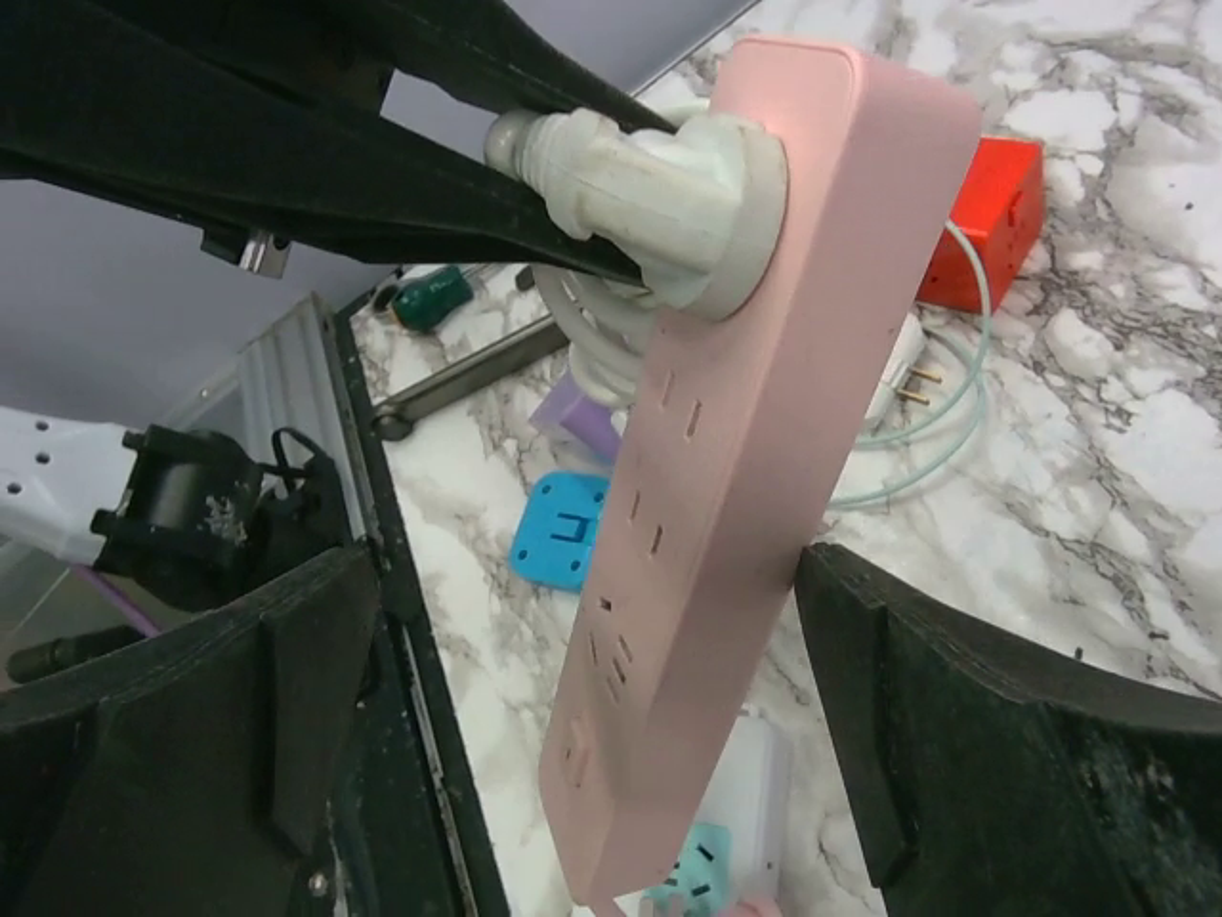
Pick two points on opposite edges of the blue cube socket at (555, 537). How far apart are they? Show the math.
Real size: about 6.4 cm
Edges: (542, 583), (574, 473)
Size in the image = sqrt((574 - 542)^2 + (583 - 473)^2) = 115 px
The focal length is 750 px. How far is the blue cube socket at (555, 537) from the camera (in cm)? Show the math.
Depth = focal length * real size / size in the image = 750 * 6.4 / 115 = 41.7 cm
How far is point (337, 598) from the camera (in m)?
0.128
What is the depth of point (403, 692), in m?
0.439
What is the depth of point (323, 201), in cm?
12.4
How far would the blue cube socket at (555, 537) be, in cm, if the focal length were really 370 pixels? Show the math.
Depth = focal length * real size / size in the image = 370 * 6.4 / 115 = 20.6 cm
